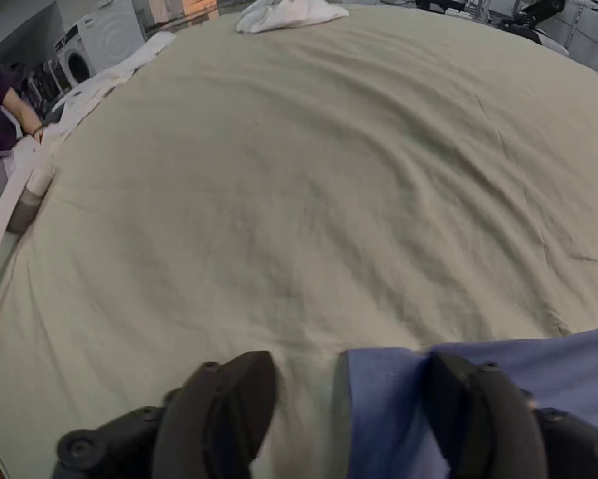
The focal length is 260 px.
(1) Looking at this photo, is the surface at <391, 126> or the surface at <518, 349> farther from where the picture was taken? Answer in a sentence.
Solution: The more distant is the surface at <391, 126>.
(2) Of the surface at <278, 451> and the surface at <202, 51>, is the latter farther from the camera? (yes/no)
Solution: yes
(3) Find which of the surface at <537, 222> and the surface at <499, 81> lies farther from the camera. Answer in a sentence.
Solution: That would be the surface at <499, 81>.
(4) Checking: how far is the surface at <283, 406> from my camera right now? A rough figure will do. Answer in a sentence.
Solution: I'd say 98 mm.
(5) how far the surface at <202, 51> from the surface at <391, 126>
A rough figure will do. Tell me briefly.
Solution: Looks like 415 mm.
